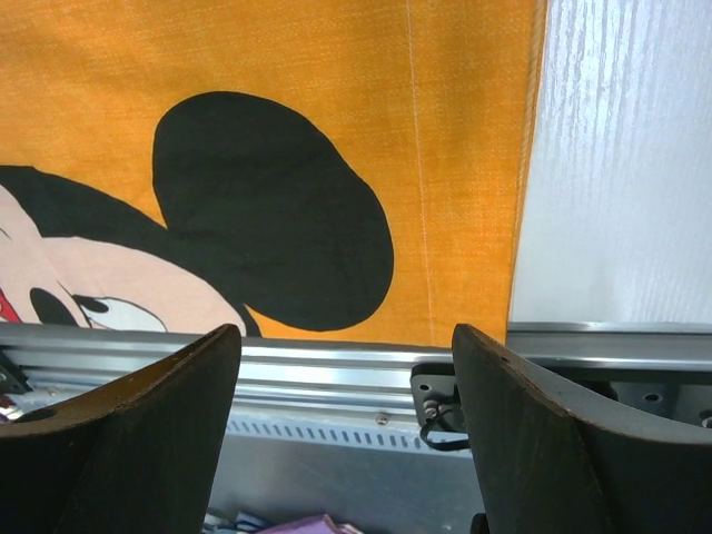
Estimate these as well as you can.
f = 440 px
Question: How far is point column 407, row 206 from where the picture was taken?
Answer: About 22.6 cm.

Question: Which is at less depth: point column 654, row 254 or point column 626, row 361?
Answer: Point column 654, row 254.

Question: What is the direct line distance between point column 368, row 406 and point column 567, row 183?
Answer: About 22.8 cm.

Question: Of point column 368, row 406 and point column 567, row 183, which one is farther from the camera?
Answer: Point column 368, row 406.

Question: How far back from point column 407, row 230 is point column 255, row 313 along the optical axis?
Answer: About 7.1 cm.

